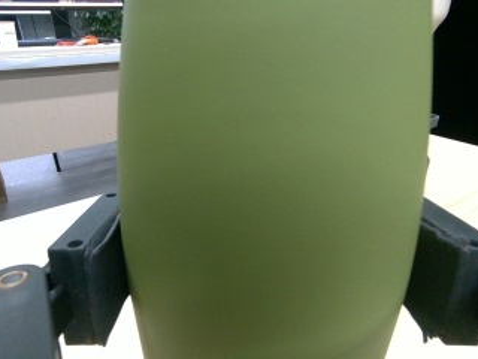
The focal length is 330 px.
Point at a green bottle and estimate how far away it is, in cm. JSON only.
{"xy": [275, 114], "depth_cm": 5.1}
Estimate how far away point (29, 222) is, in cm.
35.6
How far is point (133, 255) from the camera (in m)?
0.071
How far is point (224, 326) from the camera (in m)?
0.064
